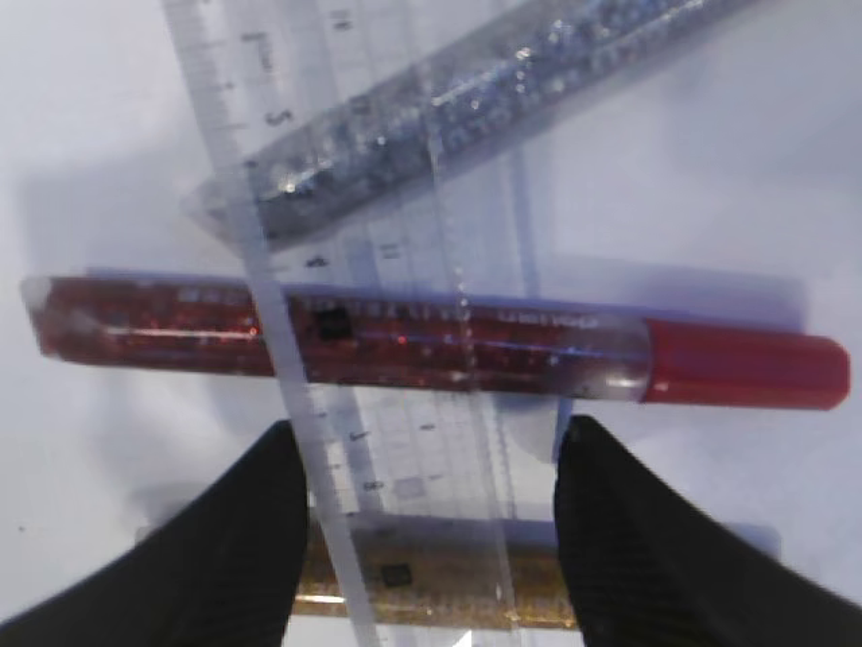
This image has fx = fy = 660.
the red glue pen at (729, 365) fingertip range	5.3 centimetres
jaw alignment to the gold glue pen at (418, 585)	0.2 centimetres left; 2.8 centimetres down
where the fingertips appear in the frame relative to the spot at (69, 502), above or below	above
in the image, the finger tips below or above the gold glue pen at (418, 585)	above
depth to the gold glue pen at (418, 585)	12.5 centimetres
